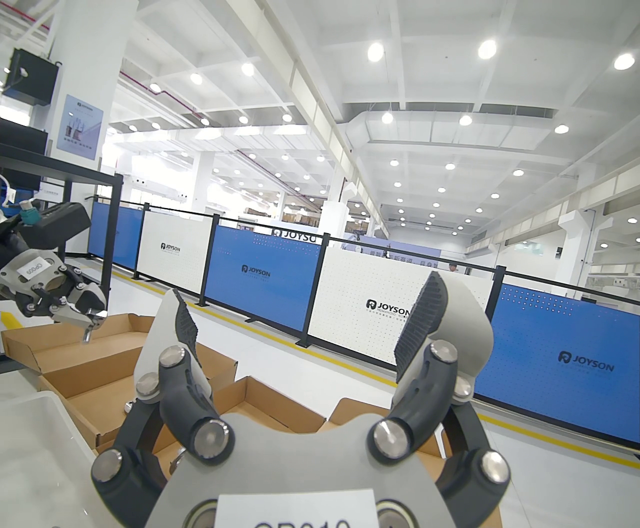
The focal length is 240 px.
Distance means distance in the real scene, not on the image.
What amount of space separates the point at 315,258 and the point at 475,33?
2.898 m

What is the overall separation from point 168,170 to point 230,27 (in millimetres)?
4590

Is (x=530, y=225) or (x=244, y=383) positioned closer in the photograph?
(x=244, y=383)

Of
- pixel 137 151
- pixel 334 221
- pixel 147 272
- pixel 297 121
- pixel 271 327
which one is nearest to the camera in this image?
pixel 271 327

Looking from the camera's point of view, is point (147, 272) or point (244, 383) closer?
point (244, 383)

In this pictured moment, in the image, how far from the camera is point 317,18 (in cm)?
245.1

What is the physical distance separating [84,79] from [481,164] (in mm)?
6056

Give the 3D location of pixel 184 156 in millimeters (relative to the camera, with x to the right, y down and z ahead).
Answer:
(-3096, -2747, 5931)

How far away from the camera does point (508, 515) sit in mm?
832

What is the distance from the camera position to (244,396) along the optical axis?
54.9 centimetres

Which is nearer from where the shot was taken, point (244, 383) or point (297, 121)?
point (244, 383)

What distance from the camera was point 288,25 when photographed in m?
2.503

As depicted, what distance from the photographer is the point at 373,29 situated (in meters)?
2.429

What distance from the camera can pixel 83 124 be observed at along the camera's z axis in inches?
99.45

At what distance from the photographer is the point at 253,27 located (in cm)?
217.0

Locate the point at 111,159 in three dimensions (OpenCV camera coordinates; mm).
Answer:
(-4667, -2559, 5522)

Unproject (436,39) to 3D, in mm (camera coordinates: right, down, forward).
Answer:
(1410, -2480, 2354)

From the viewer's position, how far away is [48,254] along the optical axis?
31.4 centimetres

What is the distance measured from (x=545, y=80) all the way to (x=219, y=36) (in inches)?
154.10

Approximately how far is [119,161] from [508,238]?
9.998m

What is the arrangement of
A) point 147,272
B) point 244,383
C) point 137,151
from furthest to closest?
point 137,151, point 147,272, point 244,383

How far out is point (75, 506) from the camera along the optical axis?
0.888ft

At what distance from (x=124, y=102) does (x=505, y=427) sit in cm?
682.3
